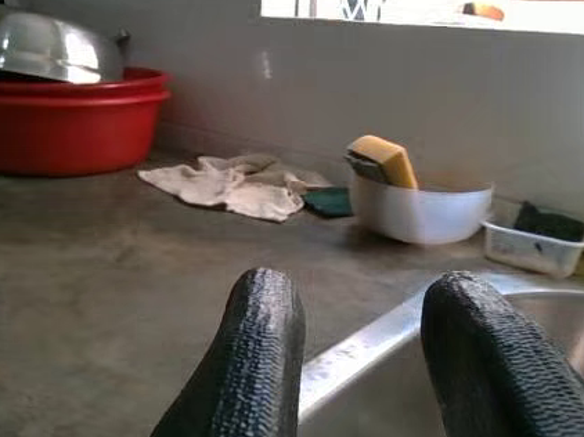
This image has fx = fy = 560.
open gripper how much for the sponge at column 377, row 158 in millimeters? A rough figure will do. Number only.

34

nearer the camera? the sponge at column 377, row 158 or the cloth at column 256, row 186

sponge

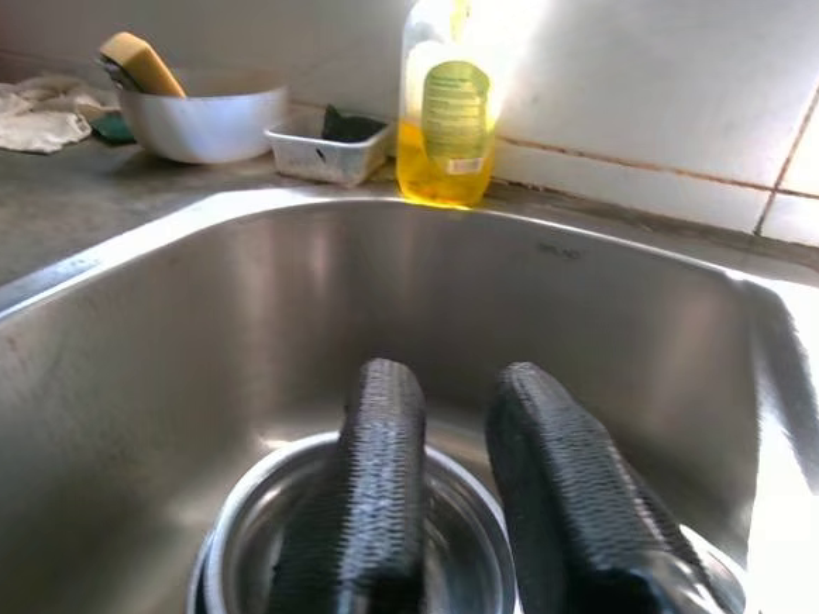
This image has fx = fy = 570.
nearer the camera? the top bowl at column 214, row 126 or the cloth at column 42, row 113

top bowl

